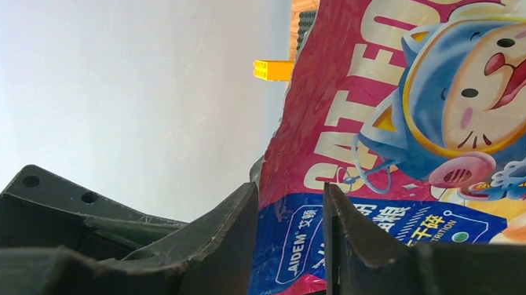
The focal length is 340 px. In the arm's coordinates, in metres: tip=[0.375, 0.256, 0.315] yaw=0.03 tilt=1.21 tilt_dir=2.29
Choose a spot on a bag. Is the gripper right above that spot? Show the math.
Bag: at (458, 103)
Spot straight below the gripper: (399, 176)
Error right in the image ≈ 0.028 m
Error up in the image ≈ 0.038 m
Image right, in the arm's axes = (cos(yaw), sin(yaw)) = (cos(0.03), sin(0.03)) = (1.000, 0.030)
Image up, in the arm's axes = (-sin(yaw), cos(yaw)) = (-0.030, 1.000)
Move = error right · image right + error up · image up = 0.028 · (1.000, 0.030) + 0.038 · (-0.030, 1.000) = (0.027, 0.039) m
Goal = tip + move = (0.375, 0.256) + (0.027, 0.039) = (0.402, 0.295) m
Length of the move = √(0.027² + 0.039²) = 0.047 m
Lined up (within 0.02 m)? 0.047 ≥ 0.02, so no
